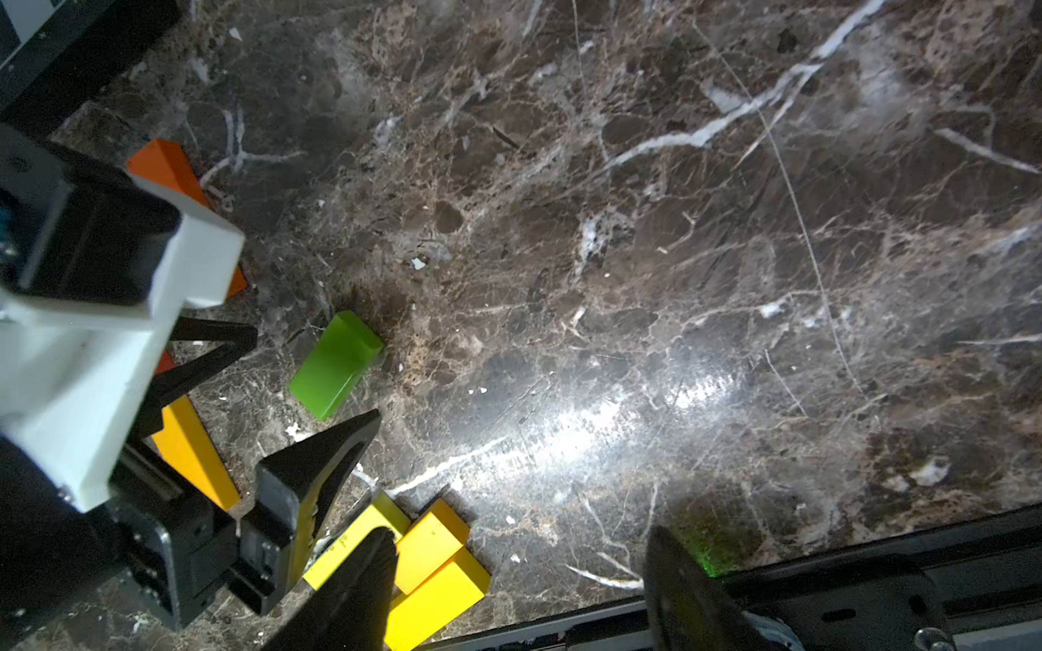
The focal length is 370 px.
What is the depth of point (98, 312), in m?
0.10
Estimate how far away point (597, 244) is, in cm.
19.0
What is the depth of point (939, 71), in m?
0.15
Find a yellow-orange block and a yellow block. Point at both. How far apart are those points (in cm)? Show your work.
Yellow-orange block: pixel (439, 532), depth ≈ 22.9 cm
Yellow block: pixel (453, 588), depth ≈ 23.5 cm
Difference across the image ≈ 3.8 cm
Depth difference = 23.5 - 22.9 = 0.6 cm
Total distance = √(difference across the image² + depth difference²) = √(3.8² + 0.6²) = 3.8 cm
